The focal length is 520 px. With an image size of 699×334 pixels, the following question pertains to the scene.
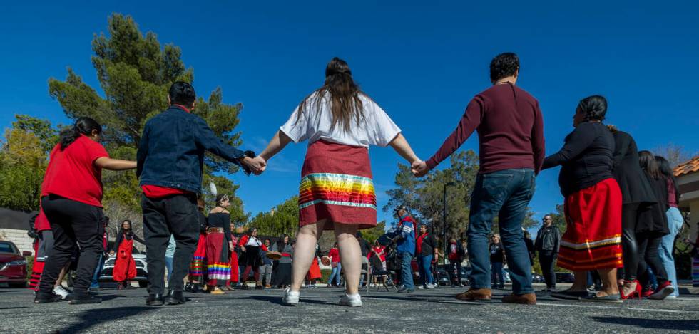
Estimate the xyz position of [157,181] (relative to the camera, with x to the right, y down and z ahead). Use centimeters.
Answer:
(-143, 11, 387)

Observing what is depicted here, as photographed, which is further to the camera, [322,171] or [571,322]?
[322,171]

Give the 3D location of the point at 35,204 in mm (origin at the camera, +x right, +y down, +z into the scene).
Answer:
(-18954, 2237, 31219)

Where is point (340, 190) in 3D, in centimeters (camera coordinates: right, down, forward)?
(-6, 16, 355)

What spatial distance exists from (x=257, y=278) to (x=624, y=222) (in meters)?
11.3

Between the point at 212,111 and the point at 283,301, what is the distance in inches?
1144

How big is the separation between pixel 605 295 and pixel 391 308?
2.15 m

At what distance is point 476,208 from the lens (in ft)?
13.4

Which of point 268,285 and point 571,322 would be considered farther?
point 268,285

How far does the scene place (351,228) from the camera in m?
3.68

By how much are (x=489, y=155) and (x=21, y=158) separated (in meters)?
41.9

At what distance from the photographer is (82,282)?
4.41 meters

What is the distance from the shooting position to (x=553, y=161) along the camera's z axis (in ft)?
14.8

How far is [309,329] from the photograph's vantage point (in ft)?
7.11

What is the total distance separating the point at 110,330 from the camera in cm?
218

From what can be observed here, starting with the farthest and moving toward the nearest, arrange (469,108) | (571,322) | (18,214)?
1. (18,214)
2. (469,108)
3. (571,322)

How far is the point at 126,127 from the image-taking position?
29516 millimetres

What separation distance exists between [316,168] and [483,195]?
1.36 metres

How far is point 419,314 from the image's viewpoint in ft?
9.46

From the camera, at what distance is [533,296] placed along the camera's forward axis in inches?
153

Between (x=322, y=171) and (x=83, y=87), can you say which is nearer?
(x=322, y=171)

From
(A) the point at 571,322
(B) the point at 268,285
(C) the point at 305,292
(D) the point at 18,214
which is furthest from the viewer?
(D) the point at 18,214

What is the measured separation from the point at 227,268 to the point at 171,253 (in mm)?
1024
